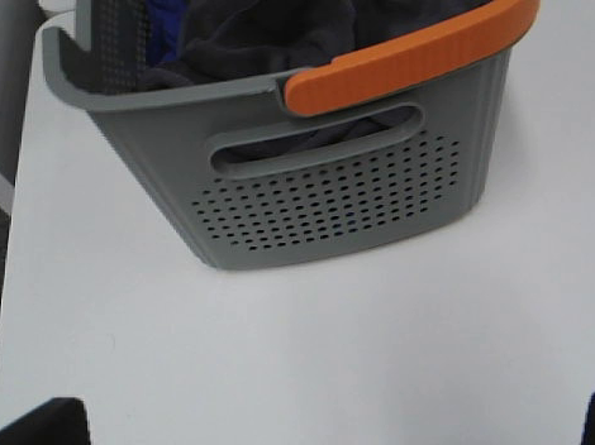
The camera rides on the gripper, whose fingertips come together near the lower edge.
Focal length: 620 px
Could you estimate how far the grey perforated basket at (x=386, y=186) is from the fingertips of the gripper?
Right now, the grey perforated basket is 293 millimetres from the gripper tips.
